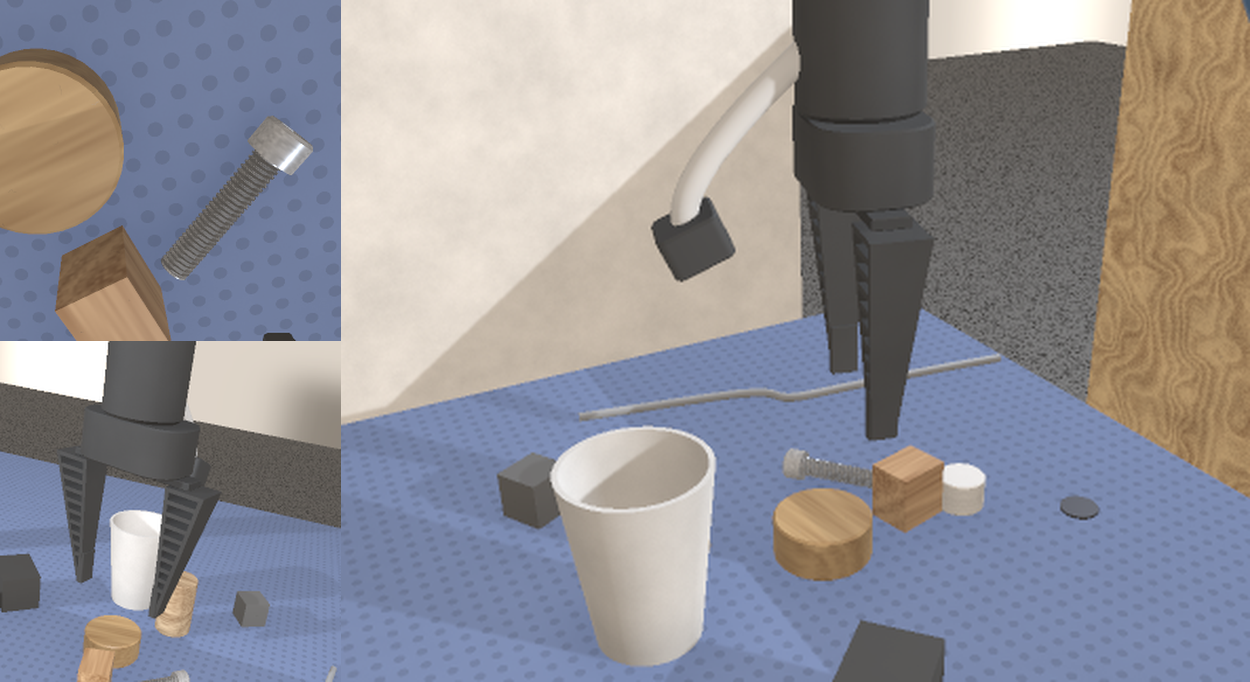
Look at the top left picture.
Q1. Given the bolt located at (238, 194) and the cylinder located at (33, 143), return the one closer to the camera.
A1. cylinder

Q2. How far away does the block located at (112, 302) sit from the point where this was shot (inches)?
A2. 6.5

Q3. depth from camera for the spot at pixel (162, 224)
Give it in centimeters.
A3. 19.6

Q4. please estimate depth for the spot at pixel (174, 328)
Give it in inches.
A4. 8.5

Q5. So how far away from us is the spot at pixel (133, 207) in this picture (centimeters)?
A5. 19.2

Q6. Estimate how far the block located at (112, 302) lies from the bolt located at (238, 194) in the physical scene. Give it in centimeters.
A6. 5.6

